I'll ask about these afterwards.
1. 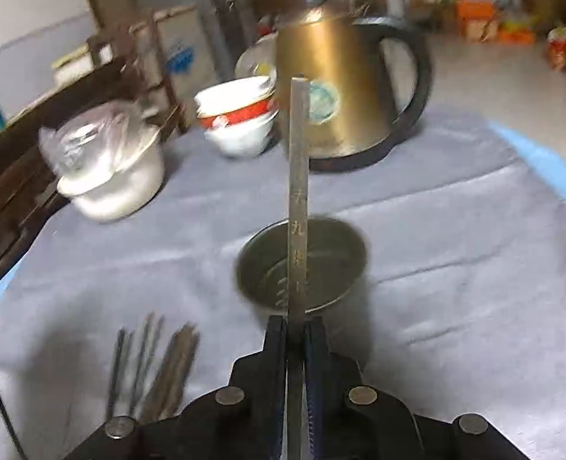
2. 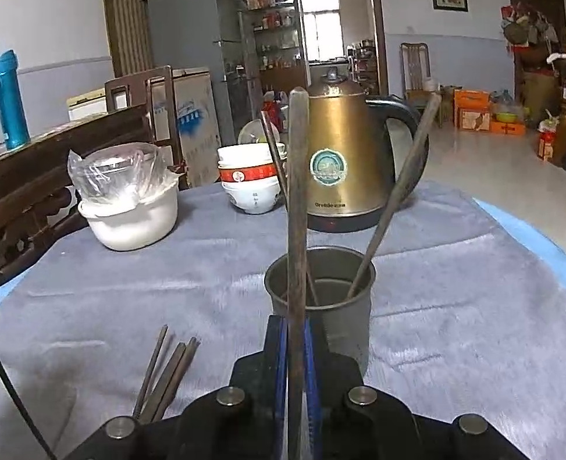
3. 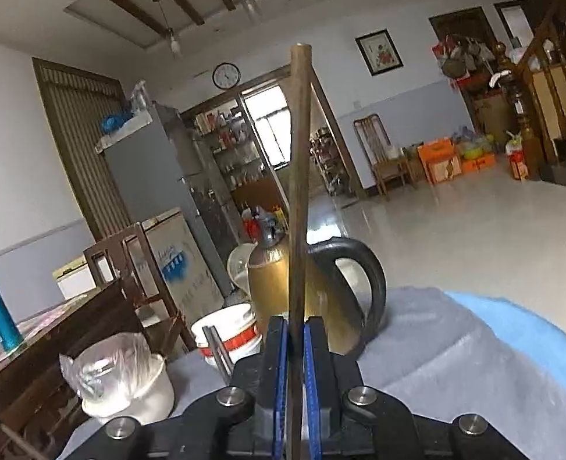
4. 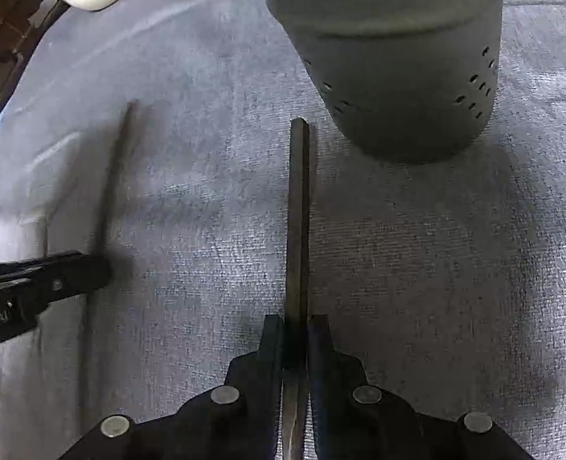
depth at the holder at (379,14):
0.068 meters
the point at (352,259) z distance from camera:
0.132 meters
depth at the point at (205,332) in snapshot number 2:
0.366 meters
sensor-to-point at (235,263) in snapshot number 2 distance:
0.490 meters
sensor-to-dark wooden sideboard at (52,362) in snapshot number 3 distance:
0.640 meters
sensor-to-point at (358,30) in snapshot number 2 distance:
4.225 meters
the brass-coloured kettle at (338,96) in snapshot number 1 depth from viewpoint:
0.402 meters
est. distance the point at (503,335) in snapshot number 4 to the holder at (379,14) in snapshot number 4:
0.105 meters
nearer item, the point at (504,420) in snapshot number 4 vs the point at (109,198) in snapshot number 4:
the point at (504,420) in snapshot number 4
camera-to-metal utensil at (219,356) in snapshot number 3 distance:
0.313 meters
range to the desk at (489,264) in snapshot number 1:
0.291 meters
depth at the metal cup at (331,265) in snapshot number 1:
0.237 meters
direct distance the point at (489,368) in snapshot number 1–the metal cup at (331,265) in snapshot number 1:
0.144 meters
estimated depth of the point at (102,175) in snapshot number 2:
0.497 meters
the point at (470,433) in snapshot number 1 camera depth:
0.061 meters
